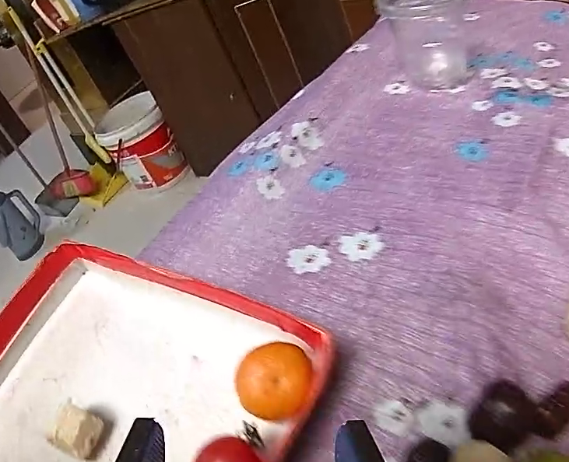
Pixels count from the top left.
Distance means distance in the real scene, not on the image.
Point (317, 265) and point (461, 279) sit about 8.5 cm from each other.
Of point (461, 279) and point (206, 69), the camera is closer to point (461, 279).
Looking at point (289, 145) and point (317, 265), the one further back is point (289, 145).
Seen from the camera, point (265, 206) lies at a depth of 33.2 cm.
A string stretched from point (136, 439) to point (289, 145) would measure 29.0 cm.
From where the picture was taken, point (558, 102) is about 32.6 cm away.
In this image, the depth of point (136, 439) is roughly 9.9 cm.
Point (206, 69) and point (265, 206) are 123.6 cm apart.
